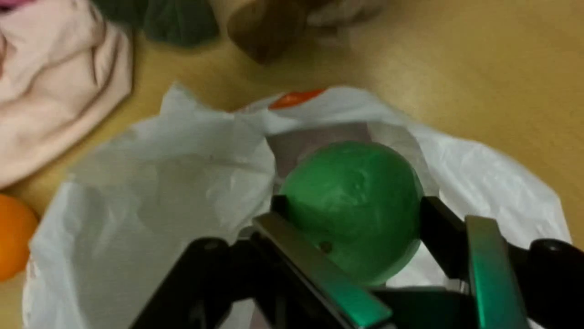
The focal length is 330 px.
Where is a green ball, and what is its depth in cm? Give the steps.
Position in the image: (351, 190)
Edges: (312, 155), (413, 255)
Size in the image = sqrt((413 - 312)**2 + (255 - 155)**2) = 142 px
Physical size ~ 6.4 cm
Distance from the camera = focal length * physical size / size in the image = 330 * 6.4 / 142 = 14.9 cm
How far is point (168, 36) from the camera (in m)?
0.296
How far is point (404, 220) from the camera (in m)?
0.143
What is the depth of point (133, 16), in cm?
28.2
